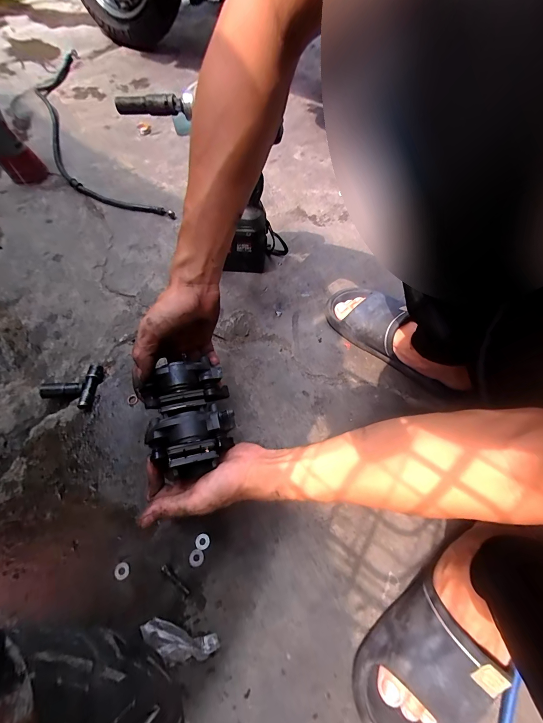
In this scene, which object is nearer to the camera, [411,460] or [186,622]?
[411,460]

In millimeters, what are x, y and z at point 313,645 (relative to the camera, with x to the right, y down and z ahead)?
(50, 340, 355)

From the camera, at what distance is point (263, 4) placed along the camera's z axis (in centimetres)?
22.5

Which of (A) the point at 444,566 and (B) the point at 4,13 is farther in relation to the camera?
(B) the point at 4,13

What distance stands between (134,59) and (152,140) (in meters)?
0.365

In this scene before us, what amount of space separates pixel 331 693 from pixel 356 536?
161 millimetres

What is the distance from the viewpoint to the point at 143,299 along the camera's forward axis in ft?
1.845

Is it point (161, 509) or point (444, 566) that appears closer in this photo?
point (161, 509)

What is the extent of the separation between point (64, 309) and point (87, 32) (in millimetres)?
1019

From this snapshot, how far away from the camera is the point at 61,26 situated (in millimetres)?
887

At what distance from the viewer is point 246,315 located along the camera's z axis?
1.831 feet

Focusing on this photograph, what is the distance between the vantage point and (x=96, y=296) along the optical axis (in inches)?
22.03

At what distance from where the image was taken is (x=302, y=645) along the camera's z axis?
0.355 meters

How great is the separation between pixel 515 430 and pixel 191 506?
0.952 feet

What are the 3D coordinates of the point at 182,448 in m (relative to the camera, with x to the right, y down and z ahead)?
(-0.095, 0.093, 0.317)

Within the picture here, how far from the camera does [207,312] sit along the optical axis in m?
0.361

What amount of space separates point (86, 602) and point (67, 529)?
90 mm

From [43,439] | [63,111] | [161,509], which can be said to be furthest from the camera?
[63,111]

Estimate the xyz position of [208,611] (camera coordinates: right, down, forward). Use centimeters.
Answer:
(-7.7, 30.7, 36.4)

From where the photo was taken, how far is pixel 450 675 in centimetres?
30.5

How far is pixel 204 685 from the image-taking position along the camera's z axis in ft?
1.100

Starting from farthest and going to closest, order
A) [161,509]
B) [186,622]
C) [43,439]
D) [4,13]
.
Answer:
[4,13] → [43,439] → [186,622] → [161,509]

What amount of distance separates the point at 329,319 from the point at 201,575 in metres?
0.436
